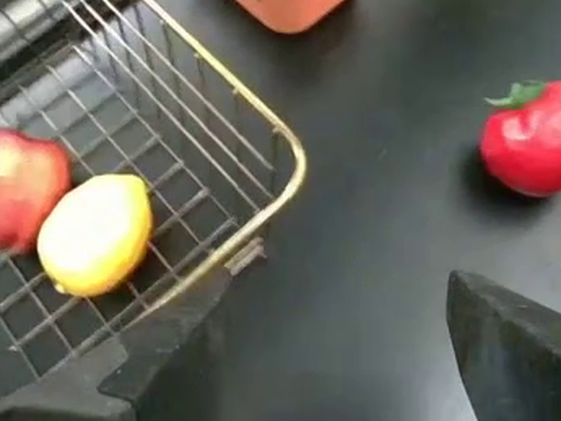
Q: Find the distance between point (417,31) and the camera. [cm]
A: About 38.7 cm.
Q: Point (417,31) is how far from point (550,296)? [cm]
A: About 20.9 cm.
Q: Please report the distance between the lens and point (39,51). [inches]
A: About 15.9 in.
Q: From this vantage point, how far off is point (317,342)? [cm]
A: About 31.7 cm.
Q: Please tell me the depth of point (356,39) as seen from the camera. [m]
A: About 0.389 m.
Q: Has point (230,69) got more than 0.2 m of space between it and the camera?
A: Yes.
